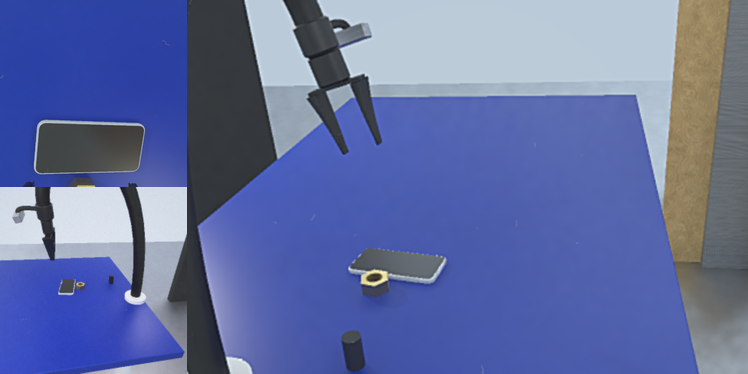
Distance between the spot at (x=21, y=145) and the phone at (x=87, y=147) please
No need to be exact.

Looks like 0.08 meters.

Need depth of the phone at (x=87, y=147) from the camera. No need to be exact.

0.34 meters, roughly.

I'd like the distance from the camera to the spot at (x=94, y=136). No need to be exact.

The camera is 0.34 meters from the spot at (x=94, y=136).

Give me the depth of the spot at (x=151, y=135). No need to be exact.

That's 0.37 meters.

the spot at (x=180, y=153) or the spot at (x=64, y=157) nearer to camera

Looks like the spot at (x=64, y=157).

From the spot at (x=159, y=174), how far is the spot at (x=64, y=157)? No need to be exact.

0.15 meters or so.

